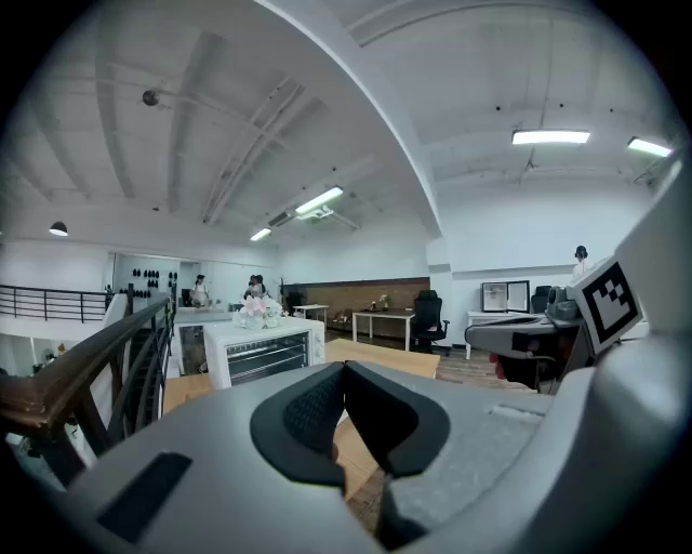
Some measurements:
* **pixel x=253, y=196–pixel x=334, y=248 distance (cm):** 250.4
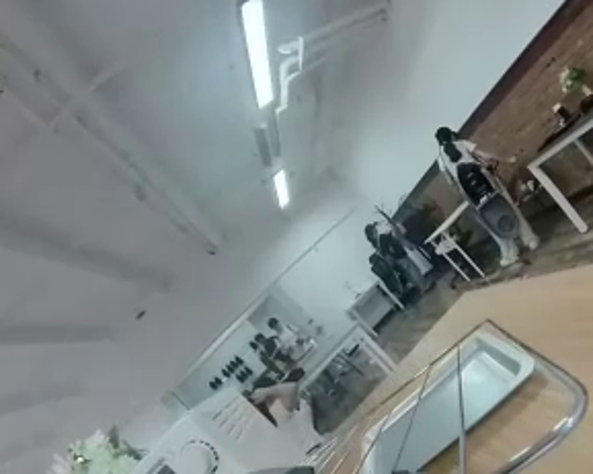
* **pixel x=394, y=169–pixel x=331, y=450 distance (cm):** 450.9
